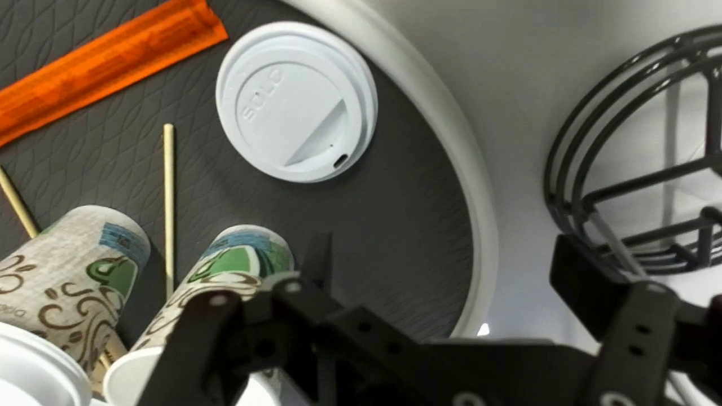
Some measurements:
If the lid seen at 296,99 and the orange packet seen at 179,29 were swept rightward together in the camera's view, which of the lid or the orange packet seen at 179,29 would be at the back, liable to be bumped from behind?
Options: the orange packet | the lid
the orange packet
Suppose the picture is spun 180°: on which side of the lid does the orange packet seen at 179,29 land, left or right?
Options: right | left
right
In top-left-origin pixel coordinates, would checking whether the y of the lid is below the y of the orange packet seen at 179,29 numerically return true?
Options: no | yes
no
